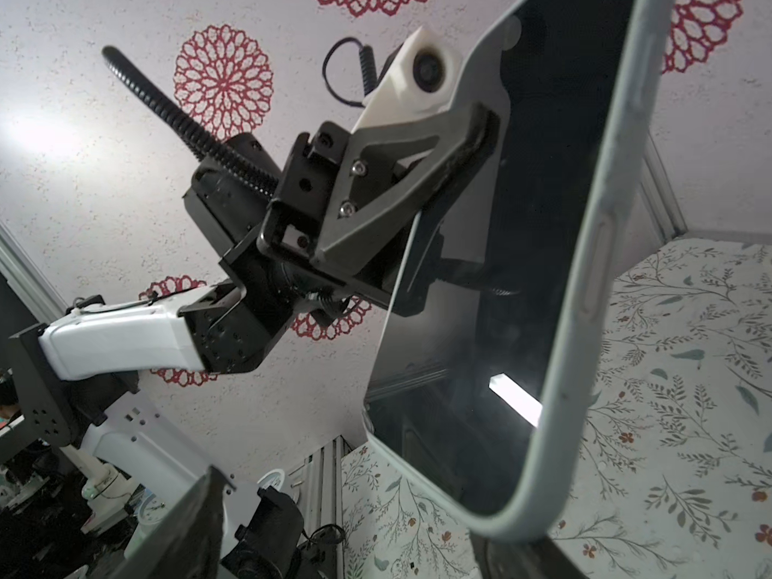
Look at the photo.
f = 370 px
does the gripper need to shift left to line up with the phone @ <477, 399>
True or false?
False.

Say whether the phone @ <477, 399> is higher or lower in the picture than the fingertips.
Higher.

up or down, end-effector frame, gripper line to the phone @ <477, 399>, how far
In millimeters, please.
Up by 27 millimetres.

